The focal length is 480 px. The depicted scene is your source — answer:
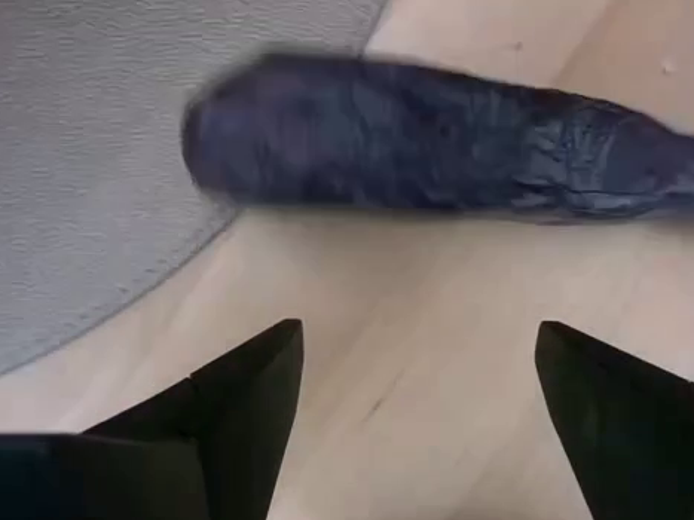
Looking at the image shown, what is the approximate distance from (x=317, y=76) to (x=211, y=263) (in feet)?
0.181

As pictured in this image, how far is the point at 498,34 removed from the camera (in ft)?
0.440

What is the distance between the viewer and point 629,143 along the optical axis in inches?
4.96

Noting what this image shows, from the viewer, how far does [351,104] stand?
12.4cm

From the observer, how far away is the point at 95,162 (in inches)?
4.84

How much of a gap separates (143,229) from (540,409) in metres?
0.116

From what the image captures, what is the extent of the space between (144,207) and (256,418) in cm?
6.6

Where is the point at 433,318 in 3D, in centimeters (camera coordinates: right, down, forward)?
(2.3, 1.6, 12.8)

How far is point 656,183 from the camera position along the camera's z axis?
0.414 ft

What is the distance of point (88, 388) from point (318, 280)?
0.207ft

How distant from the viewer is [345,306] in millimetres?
127

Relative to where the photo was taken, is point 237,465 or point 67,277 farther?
point 67,277

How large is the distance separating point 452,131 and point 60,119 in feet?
0.323

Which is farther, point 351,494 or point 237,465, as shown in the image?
point 351,494

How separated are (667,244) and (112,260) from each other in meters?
0.156

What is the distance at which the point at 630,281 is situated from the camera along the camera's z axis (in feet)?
0.450

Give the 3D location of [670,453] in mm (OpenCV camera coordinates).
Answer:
(43, 26, 61)

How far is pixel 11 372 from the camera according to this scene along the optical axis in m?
0.120

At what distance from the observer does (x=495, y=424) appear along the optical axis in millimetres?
130

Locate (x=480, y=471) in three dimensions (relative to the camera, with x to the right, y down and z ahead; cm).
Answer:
(3.7, 5.8, 12.9)

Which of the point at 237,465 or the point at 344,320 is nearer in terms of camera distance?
the point at 237,465
